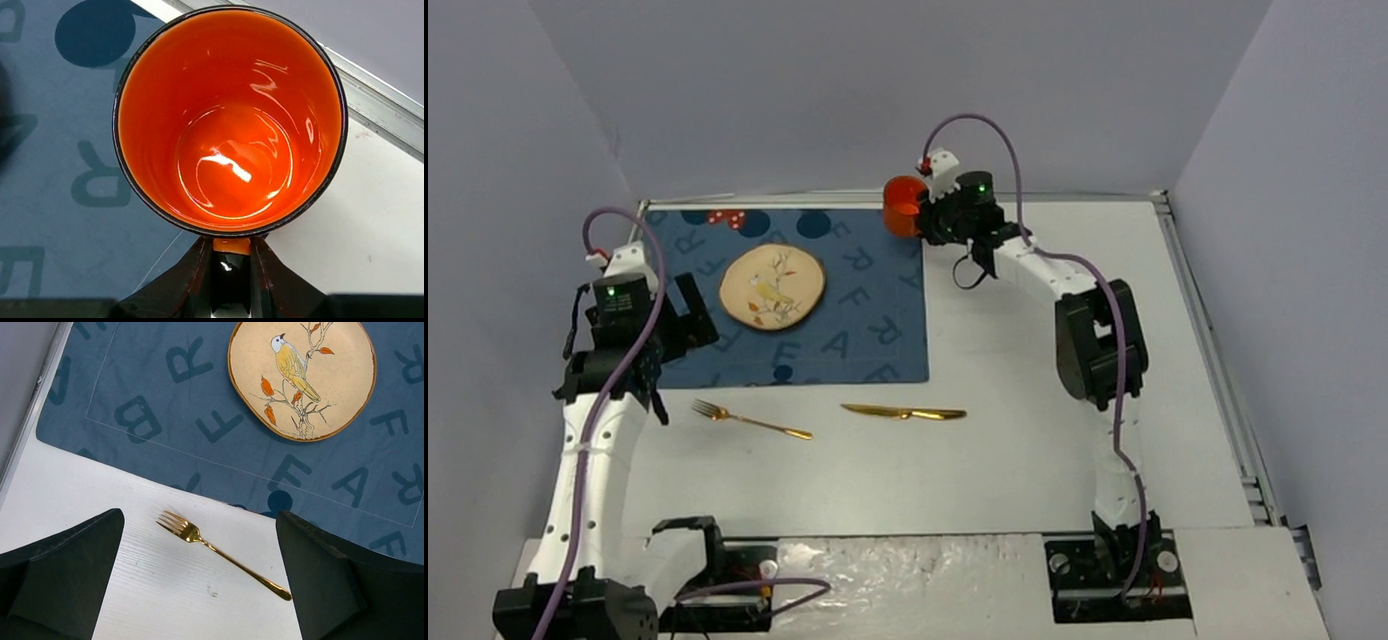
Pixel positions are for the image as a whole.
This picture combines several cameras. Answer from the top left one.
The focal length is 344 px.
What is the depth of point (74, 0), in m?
0.31
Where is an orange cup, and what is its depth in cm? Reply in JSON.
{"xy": [230, 117], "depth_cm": 16.7}
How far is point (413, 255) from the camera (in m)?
0.25
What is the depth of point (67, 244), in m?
0.25
